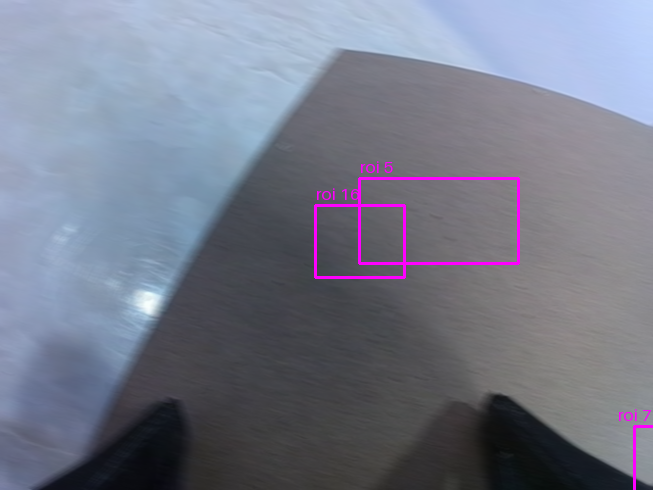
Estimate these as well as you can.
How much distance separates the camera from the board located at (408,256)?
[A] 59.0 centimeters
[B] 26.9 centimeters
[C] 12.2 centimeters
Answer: C
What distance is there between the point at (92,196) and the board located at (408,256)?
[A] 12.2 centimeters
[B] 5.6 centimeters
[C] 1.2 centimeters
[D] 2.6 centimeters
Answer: A
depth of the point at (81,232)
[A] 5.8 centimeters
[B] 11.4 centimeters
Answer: B
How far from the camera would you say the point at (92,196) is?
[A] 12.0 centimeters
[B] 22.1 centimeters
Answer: A
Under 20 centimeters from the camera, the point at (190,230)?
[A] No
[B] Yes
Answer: B
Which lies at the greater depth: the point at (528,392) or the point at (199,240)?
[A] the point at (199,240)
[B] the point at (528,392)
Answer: A
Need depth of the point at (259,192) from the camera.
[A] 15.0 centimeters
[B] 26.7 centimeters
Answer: A
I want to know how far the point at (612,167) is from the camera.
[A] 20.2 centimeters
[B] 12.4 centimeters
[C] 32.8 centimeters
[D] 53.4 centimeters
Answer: B
